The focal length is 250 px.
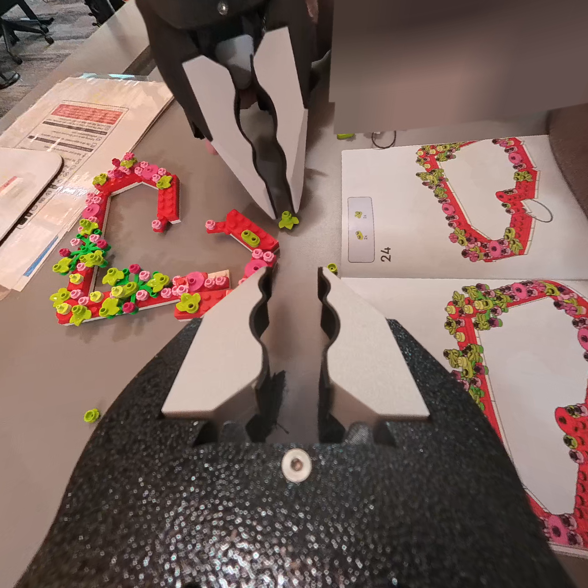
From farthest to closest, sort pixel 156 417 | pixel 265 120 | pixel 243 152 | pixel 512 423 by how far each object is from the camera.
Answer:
pixel 265 120, pixel 243 152, pixel 512 423, pixel 156 417

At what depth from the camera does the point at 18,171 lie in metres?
0.273

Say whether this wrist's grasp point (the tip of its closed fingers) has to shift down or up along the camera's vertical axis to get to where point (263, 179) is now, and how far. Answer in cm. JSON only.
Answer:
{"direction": "up", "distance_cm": 6.4}

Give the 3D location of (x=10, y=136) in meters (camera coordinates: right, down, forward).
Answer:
(-0.360, -0.200, 0.314)

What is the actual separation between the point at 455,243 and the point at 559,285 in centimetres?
5.9

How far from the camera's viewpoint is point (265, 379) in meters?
0.073

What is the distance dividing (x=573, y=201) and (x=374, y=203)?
5.00 inches

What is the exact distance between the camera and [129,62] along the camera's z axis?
349 millimetres

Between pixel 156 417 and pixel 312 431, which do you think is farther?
pixel 312 431

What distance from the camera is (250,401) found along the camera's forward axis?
70 millimetres

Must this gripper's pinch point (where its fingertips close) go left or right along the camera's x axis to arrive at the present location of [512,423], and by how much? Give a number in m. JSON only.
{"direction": "right", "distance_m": 0.108}

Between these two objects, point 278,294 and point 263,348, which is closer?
point 263,348

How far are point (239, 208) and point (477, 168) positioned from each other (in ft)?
0.615

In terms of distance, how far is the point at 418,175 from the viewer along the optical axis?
190 millimetres

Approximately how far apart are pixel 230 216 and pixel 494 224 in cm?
18.3

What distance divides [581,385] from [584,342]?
0.024 m

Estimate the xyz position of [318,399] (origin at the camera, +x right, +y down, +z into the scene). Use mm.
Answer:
(14, 60, 141)

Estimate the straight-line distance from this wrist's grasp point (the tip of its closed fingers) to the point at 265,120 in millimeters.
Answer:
191

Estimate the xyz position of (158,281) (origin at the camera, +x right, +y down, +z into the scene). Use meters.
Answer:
(-0.096, -0.009, 0.174)

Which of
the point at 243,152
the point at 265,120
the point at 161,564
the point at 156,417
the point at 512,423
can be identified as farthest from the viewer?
the point at 265,120

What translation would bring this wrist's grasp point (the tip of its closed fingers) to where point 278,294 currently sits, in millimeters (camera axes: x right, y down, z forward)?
(-11, 16, 20)

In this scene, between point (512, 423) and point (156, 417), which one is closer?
point (156, 417)

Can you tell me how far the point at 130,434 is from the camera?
2.29 inches

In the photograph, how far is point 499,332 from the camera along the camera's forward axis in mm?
139

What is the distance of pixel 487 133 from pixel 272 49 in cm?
17.8

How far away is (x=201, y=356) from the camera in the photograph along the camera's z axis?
7.8cm

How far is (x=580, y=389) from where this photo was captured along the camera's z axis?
123 millimetres
